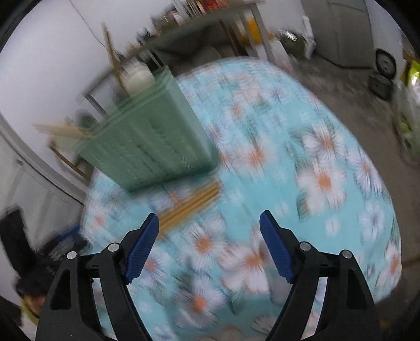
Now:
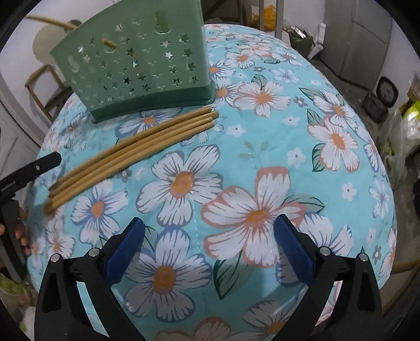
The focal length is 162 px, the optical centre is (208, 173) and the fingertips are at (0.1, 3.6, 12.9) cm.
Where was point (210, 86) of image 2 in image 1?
[211, 158]
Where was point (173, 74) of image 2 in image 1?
[178, 155]
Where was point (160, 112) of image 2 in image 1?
[178, 184]
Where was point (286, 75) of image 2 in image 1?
[276, 120]
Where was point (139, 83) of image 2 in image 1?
[154, 164]
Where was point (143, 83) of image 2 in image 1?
[158, 165]
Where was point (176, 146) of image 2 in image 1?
[196, 216]
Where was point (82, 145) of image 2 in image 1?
[125, 216]
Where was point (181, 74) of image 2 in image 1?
[185, 154]
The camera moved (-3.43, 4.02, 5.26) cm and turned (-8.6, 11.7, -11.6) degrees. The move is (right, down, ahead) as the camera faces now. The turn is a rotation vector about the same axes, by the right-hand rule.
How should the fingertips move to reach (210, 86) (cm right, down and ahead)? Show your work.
Same point in image 1: (211, 158)
Lens distortion: too large to triangulate
Estimated depth ≈ 16.2 cm
Right of the camera ≈ 0.2 cm
Down from the camera ≈ -9.7 cm
Offset = (right, down, depth) - fingertips = (0.2, -9.7, 16.2) - (0.1, 3.6, 12.9) = (0.1, -13.3, 3.3) cm
Between the fingers? no
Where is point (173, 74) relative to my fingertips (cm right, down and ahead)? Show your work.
Same point in image 1: (178, 155)
Lens distortion: too large to triangulate
Estimated depth ≈ 14.3 cm
Right of the camera ≈ -3.6 cm
Down from the camera ≈ -10.4 cm
Offset = (right, down, depth) - fingertips = (-3.6, -10.4, 14.3) - (0.1, 3.6, 12.9) = (-3.7, -14.0, 1.4) cm
Between the fingers? no
